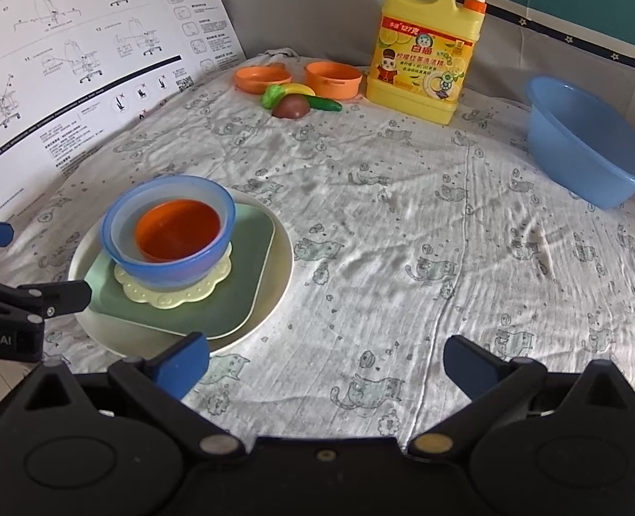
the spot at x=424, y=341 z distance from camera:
26.9 centimeters
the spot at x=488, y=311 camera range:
29.2 centimeters
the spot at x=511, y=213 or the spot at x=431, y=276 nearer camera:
The spot at x=431, y=276
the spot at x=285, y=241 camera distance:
29.6 centimeters
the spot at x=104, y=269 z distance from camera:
26.4 centimeters
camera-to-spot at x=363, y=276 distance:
30.5 centimeters
